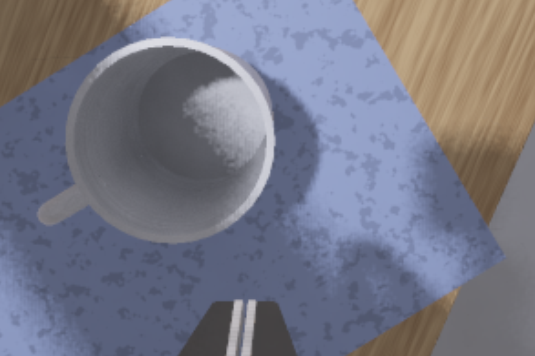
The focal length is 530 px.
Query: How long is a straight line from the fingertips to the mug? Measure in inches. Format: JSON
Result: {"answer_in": 7.7}
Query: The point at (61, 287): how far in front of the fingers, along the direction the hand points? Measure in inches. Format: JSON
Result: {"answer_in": 6.2}
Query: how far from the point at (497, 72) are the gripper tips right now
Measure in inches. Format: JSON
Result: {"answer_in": 9.4}
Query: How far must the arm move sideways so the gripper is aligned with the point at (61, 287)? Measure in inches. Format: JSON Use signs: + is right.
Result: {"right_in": -4.8}
